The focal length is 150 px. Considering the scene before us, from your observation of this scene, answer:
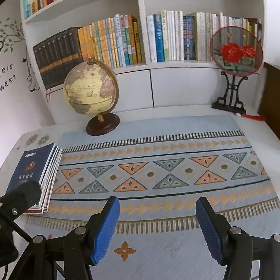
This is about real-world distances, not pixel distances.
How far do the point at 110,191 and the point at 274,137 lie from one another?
596mm

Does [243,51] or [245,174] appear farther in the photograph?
[243,51]

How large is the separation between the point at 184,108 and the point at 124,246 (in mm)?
546

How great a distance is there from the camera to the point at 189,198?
31.6cm

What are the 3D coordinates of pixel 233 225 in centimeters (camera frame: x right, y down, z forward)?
(19.4, 17.4, 24.2)

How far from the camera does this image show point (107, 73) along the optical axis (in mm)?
439

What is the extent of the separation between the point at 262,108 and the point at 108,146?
0.702m

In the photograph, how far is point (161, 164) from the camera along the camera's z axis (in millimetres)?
407

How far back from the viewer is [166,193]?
33.9 centimetres

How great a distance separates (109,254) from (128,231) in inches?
2.63

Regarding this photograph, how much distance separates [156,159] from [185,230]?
0.211m

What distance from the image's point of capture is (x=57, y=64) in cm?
54.3

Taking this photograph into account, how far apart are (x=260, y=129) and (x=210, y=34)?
0.429 meters

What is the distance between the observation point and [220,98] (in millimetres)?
575

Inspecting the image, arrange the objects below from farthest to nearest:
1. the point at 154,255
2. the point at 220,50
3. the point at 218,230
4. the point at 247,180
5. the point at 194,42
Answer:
the point at 194,42, the point at 220,50, the point at 247,180, the point at 154,255, the point at 218,230

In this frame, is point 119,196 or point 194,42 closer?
point 119,196

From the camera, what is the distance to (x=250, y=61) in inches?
16.14

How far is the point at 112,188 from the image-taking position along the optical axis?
14.68 inches

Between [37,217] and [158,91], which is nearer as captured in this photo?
[37,217]

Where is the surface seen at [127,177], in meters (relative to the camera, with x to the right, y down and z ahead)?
(-0.033, 0.097, 0.392)

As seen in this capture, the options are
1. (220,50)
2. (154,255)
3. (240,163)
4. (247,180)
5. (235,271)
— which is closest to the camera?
(235,271)

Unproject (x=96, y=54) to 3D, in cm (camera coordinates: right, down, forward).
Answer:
(-18.9, -35.9, 56.0)

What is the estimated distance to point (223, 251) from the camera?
52 millimetres
